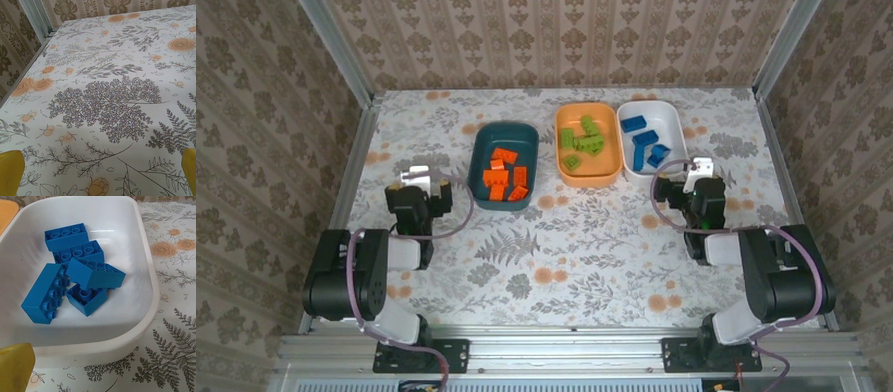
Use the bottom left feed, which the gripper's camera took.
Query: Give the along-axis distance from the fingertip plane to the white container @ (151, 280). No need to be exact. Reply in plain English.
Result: Along the gripper's pointing direction, the white container @ (151, 280) lies ahead of the fingertips by 0.06 metres.
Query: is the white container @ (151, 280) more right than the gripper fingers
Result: Yes
